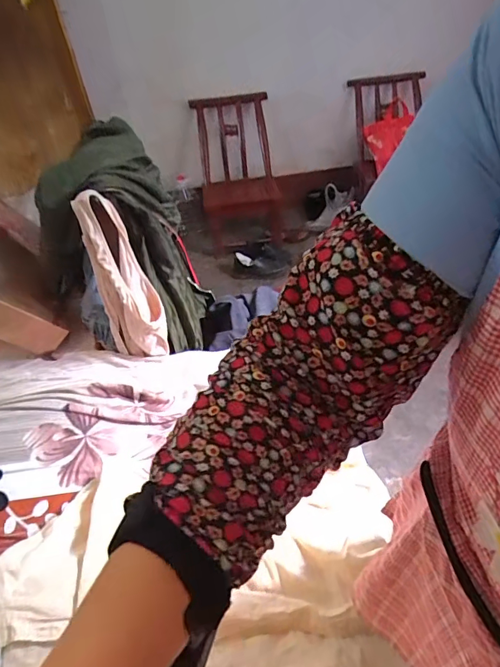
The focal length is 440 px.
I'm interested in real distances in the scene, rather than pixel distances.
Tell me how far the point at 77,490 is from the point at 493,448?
669 mm

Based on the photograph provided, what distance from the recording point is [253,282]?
2312mm

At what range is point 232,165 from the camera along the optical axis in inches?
108.49

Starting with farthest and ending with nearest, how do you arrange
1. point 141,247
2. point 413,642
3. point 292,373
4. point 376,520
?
1. point 141,247
2. point 376,520
3. point 413,642
4. point 292,373

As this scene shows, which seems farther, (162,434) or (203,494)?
(162,434)

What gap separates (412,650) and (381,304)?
1.471 ft

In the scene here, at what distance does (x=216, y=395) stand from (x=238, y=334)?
0.889 metres

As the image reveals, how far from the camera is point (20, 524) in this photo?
0.674 meters

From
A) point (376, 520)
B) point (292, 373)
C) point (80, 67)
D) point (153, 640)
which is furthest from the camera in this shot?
point (80, 67)

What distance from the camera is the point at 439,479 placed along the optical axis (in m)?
0.334

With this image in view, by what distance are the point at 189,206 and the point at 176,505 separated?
2757 millimetres

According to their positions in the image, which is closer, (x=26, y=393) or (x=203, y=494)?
(x=203, y=494)

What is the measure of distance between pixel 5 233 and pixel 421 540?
0.909m

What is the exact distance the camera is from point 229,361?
0.284 metres

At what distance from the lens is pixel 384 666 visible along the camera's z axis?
1.880 feet

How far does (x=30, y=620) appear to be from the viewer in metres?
0.561

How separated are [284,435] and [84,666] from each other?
0.137 meters

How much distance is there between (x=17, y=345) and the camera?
2.883ft

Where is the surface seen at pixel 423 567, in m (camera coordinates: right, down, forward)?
(0.162, 0.219, 0.407)

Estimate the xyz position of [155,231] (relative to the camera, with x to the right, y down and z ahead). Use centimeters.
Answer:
(-19.1, -20.6, 88.2)

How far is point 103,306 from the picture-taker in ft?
2.876

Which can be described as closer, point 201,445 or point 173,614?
point 173,614

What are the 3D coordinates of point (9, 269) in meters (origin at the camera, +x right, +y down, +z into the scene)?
(-0.466, -0.123, 0.842)
